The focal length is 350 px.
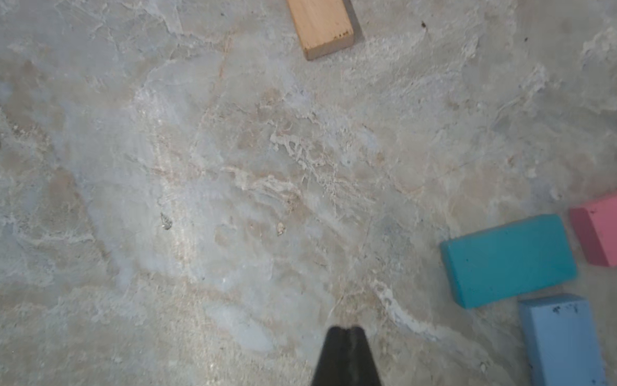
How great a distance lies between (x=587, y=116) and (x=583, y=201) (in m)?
0.047

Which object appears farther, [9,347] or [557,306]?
[9,347]

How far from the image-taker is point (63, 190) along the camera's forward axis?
208 mm

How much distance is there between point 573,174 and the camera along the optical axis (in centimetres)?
18.3

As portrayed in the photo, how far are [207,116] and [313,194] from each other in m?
0.073

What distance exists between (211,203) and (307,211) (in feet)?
0.170

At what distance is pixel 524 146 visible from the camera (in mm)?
186

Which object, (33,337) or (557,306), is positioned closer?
(557,306)

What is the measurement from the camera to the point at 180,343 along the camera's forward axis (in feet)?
0.646

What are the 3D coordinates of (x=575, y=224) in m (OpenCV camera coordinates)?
(0.146, 0.016, 0.178)

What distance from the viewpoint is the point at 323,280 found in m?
0.192

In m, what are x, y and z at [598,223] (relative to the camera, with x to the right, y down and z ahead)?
(0.150, 0.015, 0.167)

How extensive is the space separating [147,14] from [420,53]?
0.537 feet

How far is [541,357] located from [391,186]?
0.342ft

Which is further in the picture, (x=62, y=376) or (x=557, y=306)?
(x=62, y=376)

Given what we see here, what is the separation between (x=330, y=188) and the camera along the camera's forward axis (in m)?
0.195

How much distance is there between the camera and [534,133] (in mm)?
186

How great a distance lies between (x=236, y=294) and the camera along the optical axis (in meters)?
0.196

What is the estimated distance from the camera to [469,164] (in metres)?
0.188

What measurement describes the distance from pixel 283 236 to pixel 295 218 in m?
0.011

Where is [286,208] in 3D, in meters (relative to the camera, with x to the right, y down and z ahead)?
(-0.011, 0.007, 0.196)
